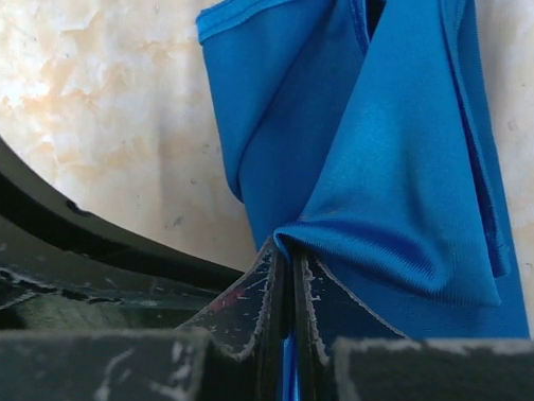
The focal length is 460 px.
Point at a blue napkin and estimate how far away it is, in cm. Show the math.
Position in the image: (339, 45)
Opposite edges: (228, 178), (492, 134)
Apparent size = √((492 - 228)² + (178 - 134)²) = 268 px
True size ≈ 8.5 cm
Distance = focal length × true size / apparent size = 460 × 8.5 / 268 = 14.6 cm
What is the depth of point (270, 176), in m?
0.154
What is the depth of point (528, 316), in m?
0.137
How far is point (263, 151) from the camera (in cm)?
15.4
